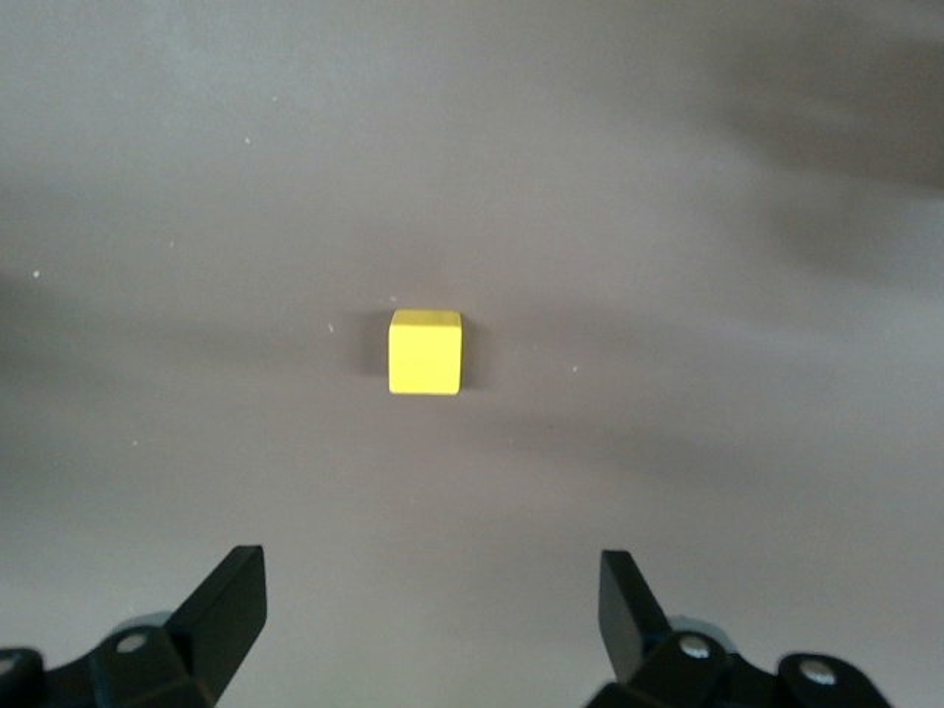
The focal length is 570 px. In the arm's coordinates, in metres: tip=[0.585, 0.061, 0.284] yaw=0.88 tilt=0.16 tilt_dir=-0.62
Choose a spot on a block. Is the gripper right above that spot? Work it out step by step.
Block: at (425, 353)
Where the gripper would land: (451, 347)
Offset right in the image: about -0.017 m
Offset up in the image: about -0.004 m
Image right, in the arm's axes = (cos(yaw), sin(yaw)) = (cos(0.88), sin(0.88)) = (0.637, 0.771)
Image up, in the arm's axes = (-sin(yaw), cos(yaw)) = (-0.771, 0.637)
Move = offset right * image right + offset up * image up = -0.017 * (0.637, 0.771) + (-0.004) * (-0.771, 0.637) = (-0.008, -0.016) m
Goal = tip + move = (0.585, 0.061) + (-0.008, -0.016) = (0.577, 0.045) m
Distance to move = sqrt((-0.008)^2 + (-0.016)^2) = 0.018 m
Lined up (within 0.02 m)? 0.018 < 0.02, so yes
